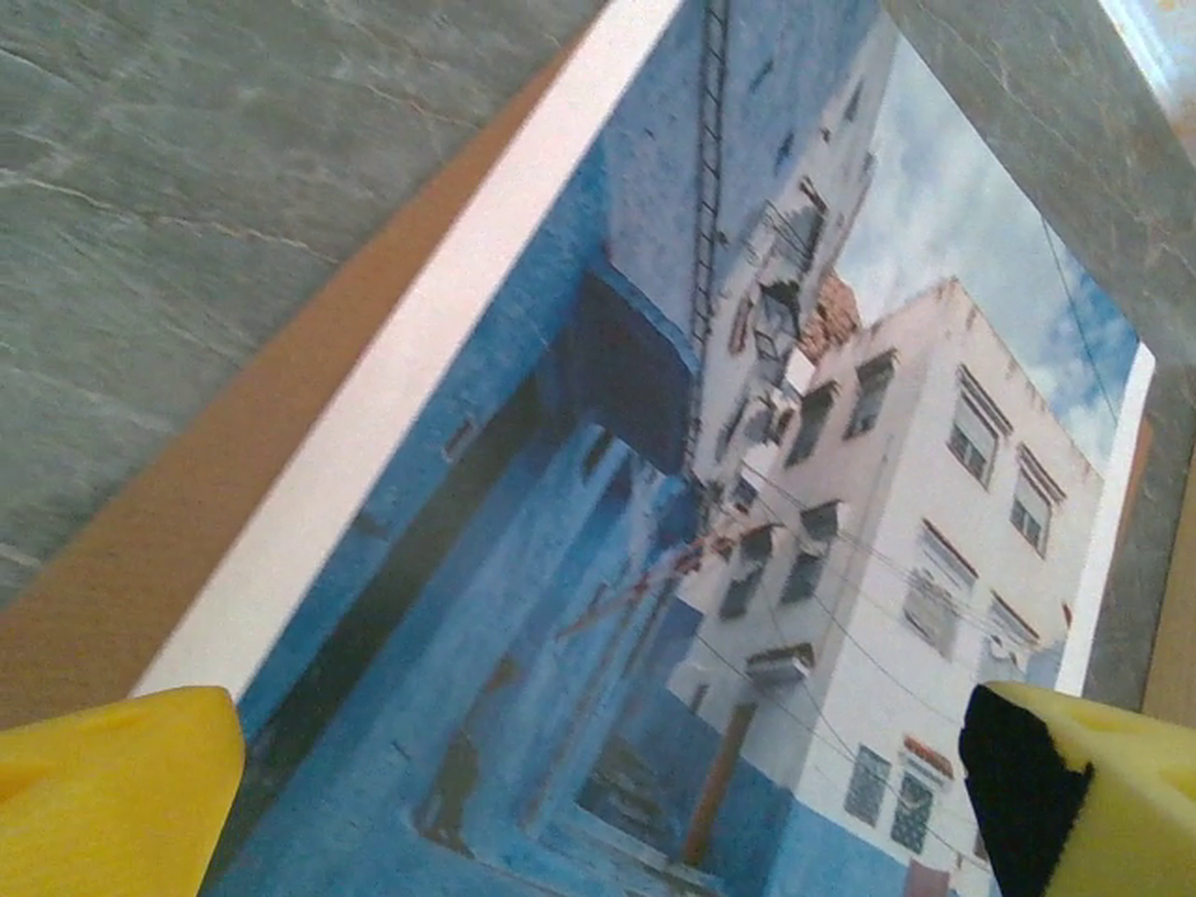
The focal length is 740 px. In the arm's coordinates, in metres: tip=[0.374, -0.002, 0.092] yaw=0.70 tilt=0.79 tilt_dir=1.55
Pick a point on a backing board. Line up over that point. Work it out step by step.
Backing board: at (187, 542)
Going straight down, the gripper lands at: (402, 647)
Offset right in the image: about -0.042 m
Offset up in the image: about 0.023 m
Image right, in the arm's axes = (cos(yaw), sin(yaw)) = (cos(0.70), sin(0.70)) = (0.765, 0.644)
Image up, in the arm's axes = (-sin(yaw), cos(yaw)) = (-0.644, 0.765)
Move = offset right * image right + offset up * image up = -0.042 * (0.765, 0.644) + 0.023 * (-0.644, 0.765) = (-0.047, -0.009) m
Target = tip + move = (0.374, -0.002) + (-0.047, -0.009) = (0.327, -0.011) m
Length of the move = sqrt((-0.047)^2 + (-0.009)^2) = 0.048 m
Lined up to begin with (within 0.02 m)? 0.048 >= 0.02, so no
